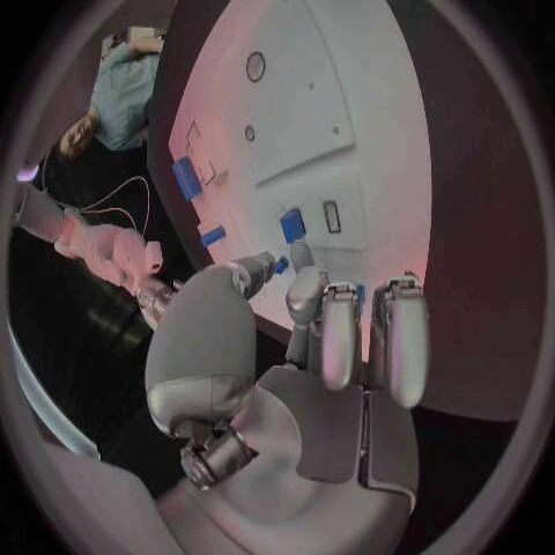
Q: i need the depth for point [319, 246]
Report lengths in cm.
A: 15.2
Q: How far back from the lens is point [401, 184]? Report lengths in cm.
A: 8.3
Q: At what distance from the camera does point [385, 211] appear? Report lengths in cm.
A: 10.0
